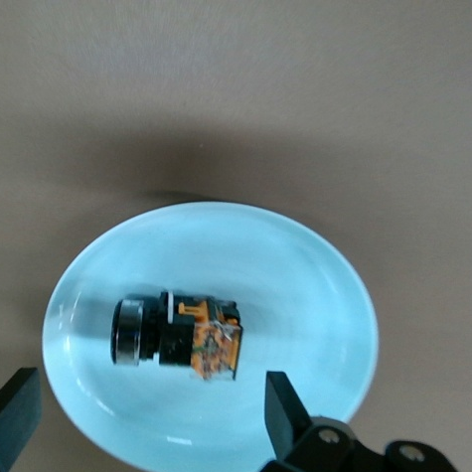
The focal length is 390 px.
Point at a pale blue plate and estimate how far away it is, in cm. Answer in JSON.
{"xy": [169, 422], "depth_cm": 24.9}
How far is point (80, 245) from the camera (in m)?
0.212
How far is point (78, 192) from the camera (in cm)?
20.1
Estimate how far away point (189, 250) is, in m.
0.207
